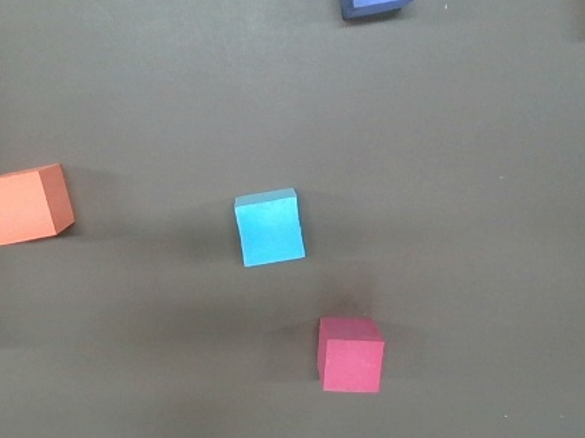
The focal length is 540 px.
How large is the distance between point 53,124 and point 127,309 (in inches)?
8.25

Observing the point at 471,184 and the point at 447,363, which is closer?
the point at 471,184

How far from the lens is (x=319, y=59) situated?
54.0 cm

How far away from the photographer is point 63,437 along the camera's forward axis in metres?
0.611

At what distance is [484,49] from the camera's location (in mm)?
549

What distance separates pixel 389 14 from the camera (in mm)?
536

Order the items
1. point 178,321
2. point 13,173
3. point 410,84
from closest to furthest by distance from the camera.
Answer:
1. point 13,173
2. point 410,84
3. point 178,321

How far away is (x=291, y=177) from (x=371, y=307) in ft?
0.562

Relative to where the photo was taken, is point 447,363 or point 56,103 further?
point 447,363

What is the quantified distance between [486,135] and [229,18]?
283 mm

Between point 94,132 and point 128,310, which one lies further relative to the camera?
point 128,310

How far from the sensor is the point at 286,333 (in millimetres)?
601

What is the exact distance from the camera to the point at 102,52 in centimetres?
52.3

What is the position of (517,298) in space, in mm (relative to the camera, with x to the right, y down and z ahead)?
(249, 89, 611)

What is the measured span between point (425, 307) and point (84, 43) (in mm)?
449

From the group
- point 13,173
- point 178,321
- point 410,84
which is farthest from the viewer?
point 178,321

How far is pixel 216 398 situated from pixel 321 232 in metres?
0.230

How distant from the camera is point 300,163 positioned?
1.840ft

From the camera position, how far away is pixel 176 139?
1.792ft

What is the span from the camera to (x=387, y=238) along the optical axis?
1.919 ft

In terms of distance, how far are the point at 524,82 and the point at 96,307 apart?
503mm

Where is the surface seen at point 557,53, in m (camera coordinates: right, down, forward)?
(0.259, -0.161, 0.556)

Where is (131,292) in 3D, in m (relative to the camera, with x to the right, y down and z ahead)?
(-0.177, 0.081, 0.578)
